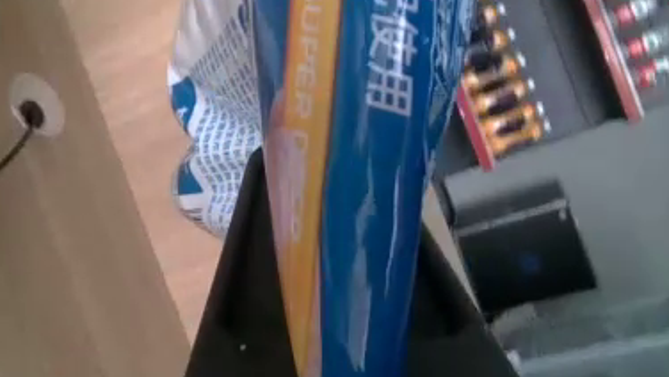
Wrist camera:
What's the distance from my viewpoint to the spot at pixel (48, 45)? [meters] A rough figure will do. -> about 0.49 m
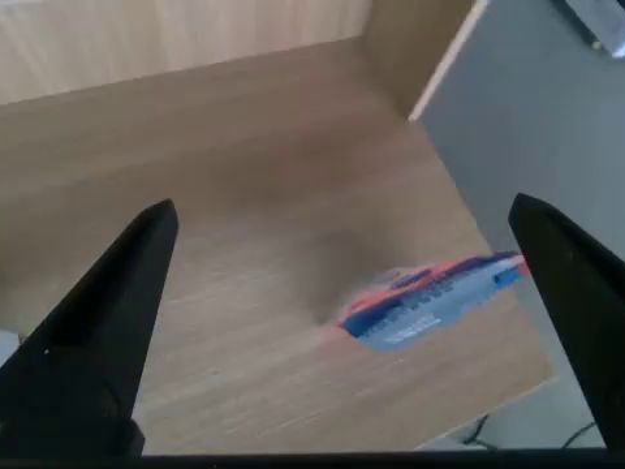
What's the distance from my viewpoint to the spot at pixel (169, 440)? [meters] A rough figure will do. -> about 0.36 m
